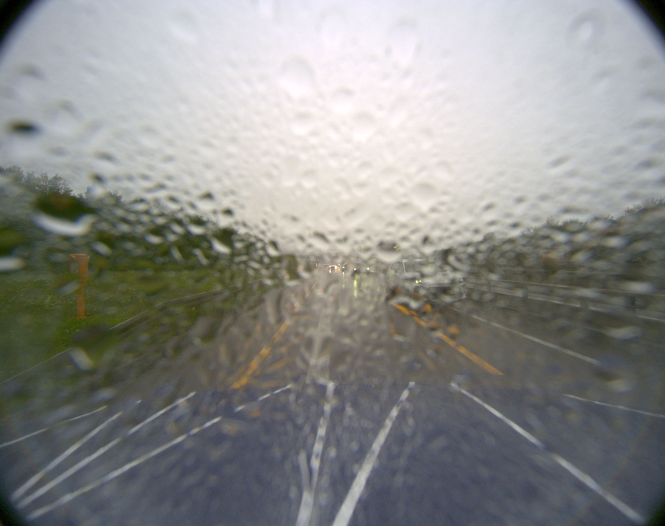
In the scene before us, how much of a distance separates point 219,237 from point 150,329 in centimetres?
5522

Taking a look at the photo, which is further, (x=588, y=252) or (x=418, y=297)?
(x=588, y=252)

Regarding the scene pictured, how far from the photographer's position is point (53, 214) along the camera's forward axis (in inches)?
1170

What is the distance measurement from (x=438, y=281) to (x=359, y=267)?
1864 centimetres

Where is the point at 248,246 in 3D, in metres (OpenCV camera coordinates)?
(-22.81, -4.97, 62.49)

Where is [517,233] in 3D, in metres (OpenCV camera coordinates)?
(37.35, -6.56, 47.50)

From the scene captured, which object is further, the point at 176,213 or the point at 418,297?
the point at 176,213

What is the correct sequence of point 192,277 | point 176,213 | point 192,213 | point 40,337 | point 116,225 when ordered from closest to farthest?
point 40,337 < point 192,277 < point 116,225 < point 176,213 < point 192,213

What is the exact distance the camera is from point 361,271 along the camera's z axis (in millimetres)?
26351

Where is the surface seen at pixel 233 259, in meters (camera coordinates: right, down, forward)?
(-23.13, -1.41, 53.79)

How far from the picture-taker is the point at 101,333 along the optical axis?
603cm

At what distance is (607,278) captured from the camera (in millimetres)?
10776

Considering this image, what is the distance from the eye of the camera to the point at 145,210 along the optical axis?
38393 mm

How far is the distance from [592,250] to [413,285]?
28.6 meters

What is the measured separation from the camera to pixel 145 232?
1436 inches

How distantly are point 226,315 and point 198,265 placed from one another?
142 feet

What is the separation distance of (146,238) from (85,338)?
39.1m

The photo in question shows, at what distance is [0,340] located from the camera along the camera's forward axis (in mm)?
5749

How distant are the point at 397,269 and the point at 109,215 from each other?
4273 centimetres

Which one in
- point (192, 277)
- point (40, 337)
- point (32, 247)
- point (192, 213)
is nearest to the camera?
point (40, 337)

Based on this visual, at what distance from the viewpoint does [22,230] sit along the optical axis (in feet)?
78.4

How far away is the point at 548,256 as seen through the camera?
2660 cm

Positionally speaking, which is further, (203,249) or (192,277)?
(203,249)
